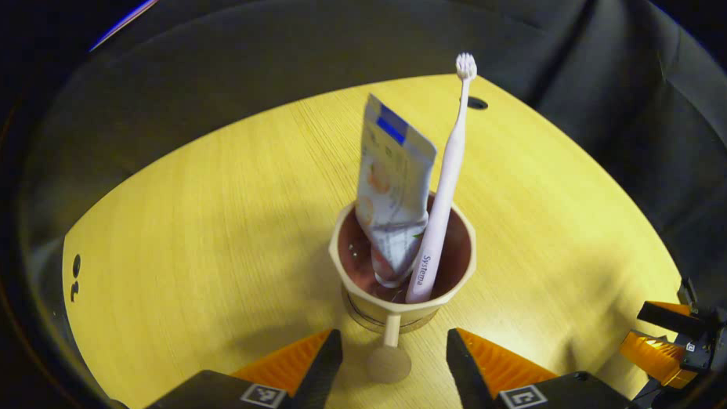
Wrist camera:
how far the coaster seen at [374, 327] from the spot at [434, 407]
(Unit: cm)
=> 10.0 centimetres
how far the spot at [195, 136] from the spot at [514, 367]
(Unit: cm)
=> 49.5 centimetres
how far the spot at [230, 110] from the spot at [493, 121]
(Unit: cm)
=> 41.6 centimetres
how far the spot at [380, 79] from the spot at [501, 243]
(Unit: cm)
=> 36.6 centimetres
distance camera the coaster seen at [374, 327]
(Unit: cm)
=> 18.2 centimetres
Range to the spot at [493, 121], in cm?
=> 34.7 centimetres
